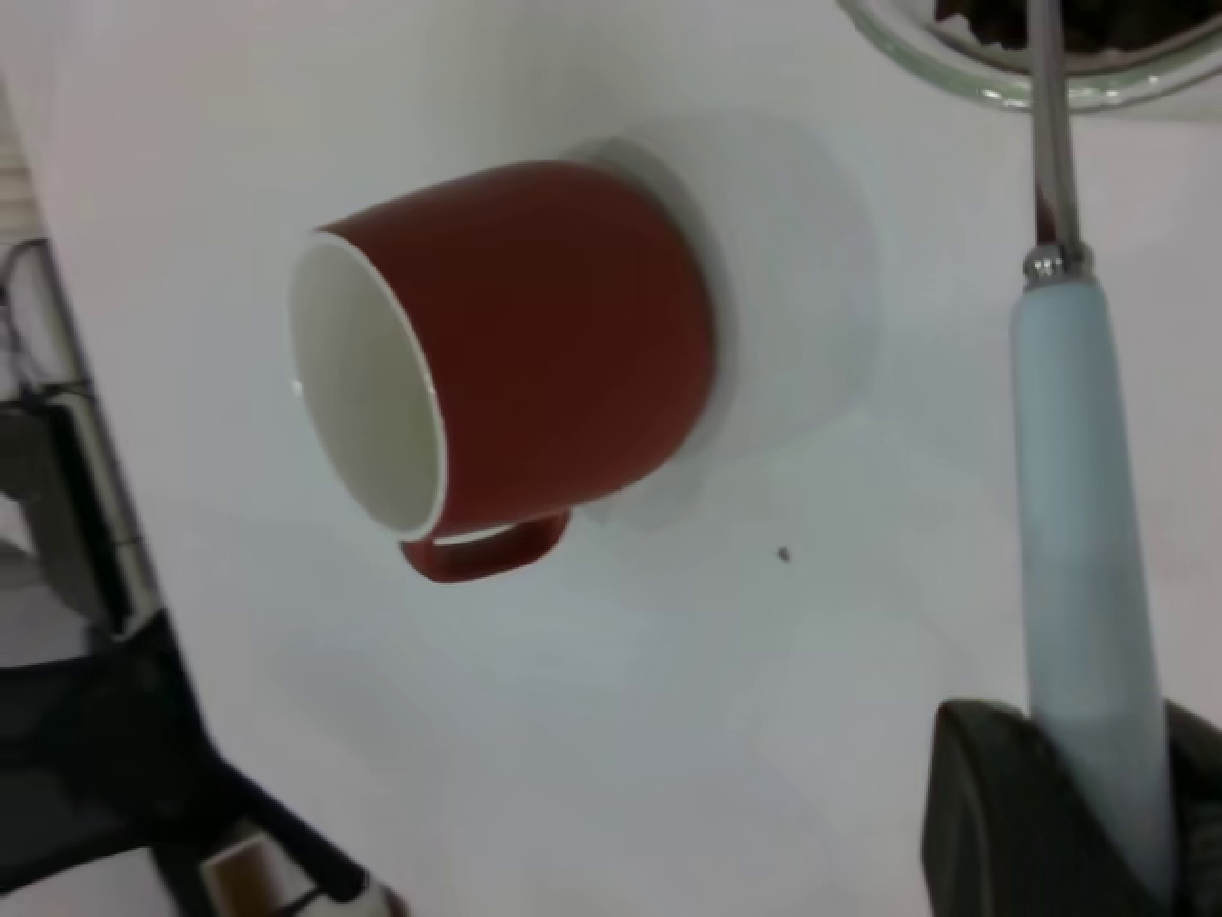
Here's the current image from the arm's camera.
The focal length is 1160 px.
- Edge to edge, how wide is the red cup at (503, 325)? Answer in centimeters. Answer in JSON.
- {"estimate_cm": 11.2}
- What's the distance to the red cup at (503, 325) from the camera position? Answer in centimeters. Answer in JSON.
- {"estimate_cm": 26.6}
